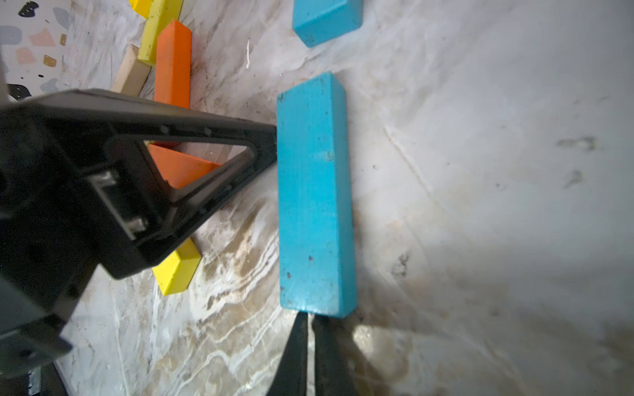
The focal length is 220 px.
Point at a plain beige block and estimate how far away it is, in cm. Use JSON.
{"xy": [133, 73], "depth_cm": 22.1}
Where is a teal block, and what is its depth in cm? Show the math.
Pixel: (318, 275)
Edges: (312, 79), (318, 313)
Apparent size = √((318 − 312)² + (313 − 79)²) = 234 px
Actual size ≈ 8.6 cm
Depth = focal length × actual size ÷ apparent size = 220 × 8.6 ÷ 234 = 8.1 cm
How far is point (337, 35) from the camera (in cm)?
10.5
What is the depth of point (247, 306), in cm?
12.2
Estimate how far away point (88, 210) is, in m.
0.076
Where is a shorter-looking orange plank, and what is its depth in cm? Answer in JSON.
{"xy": [170, 81], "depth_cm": 16.7}
